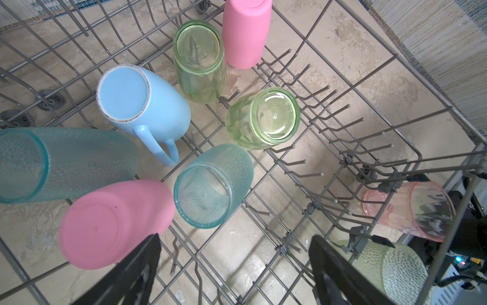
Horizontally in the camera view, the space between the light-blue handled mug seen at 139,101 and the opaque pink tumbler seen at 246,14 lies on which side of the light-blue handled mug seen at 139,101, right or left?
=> right
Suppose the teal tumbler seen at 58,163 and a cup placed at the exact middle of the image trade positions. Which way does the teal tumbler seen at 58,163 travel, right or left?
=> right
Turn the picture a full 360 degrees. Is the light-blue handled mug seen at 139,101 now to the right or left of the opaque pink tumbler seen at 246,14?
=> left
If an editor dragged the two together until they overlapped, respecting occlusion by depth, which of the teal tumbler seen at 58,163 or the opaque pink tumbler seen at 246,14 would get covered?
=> the opaque pink tumbler
